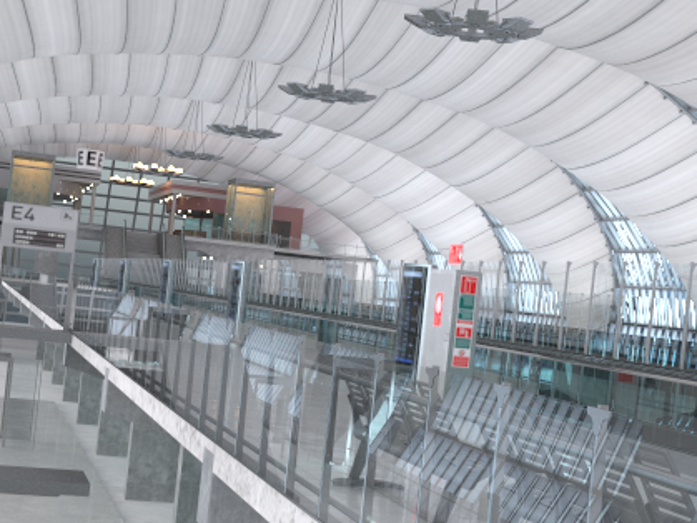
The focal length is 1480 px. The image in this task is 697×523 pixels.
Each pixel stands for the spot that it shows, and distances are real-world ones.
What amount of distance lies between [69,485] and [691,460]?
20369mm

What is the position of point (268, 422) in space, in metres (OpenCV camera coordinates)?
(-0.57, 1.15, 10.53)

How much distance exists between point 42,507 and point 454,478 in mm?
34043

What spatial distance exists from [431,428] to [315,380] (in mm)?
2452

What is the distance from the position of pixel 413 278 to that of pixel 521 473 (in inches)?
542

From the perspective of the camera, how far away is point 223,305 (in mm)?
41305

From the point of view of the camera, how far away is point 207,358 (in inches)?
530

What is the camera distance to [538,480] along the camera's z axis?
557 cm

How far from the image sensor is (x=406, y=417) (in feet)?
24.0

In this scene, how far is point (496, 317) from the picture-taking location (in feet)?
79.6

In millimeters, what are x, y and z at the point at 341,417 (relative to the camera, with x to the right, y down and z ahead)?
(-36, 902, 8538)

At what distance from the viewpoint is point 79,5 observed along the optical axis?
61505mm

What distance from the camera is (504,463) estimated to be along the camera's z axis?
19.5 feet

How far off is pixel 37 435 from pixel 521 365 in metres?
39.3

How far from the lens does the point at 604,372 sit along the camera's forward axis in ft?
53.5

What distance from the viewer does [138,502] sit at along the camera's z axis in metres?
42.1

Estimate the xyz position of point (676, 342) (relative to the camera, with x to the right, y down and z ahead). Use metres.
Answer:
(4.03, 0.99, 17.98)
